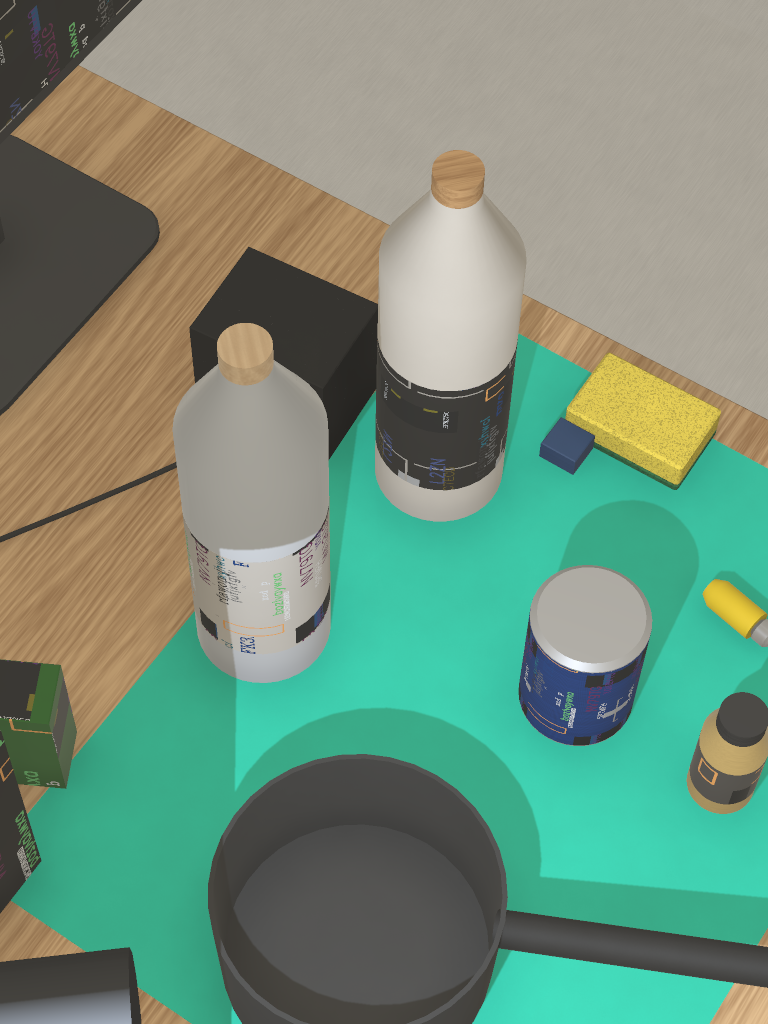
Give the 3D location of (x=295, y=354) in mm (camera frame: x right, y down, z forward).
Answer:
(-58, -103, 1425)

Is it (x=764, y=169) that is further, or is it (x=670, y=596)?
(x=764, y=169)

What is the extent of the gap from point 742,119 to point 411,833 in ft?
5.726

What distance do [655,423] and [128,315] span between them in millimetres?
384

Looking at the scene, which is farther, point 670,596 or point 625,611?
point 670,596

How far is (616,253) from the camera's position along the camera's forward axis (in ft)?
9.025

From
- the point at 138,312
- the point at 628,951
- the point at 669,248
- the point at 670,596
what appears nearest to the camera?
the point at 628,951

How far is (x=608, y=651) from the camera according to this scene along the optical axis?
1.298 metres

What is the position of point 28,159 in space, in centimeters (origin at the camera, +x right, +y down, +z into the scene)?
(-26.5, -26.2, 162.0)

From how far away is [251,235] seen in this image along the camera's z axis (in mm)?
1598

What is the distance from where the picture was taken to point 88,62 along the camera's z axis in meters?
2.906

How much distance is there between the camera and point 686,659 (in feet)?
4.660

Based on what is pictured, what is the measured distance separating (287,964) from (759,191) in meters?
1.738

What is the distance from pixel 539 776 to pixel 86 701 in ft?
0.964

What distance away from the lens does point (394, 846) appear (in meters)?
1.345

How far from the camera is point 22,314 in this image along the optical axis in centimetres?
154.6

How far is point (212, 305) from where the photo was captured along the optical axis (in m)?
1.445
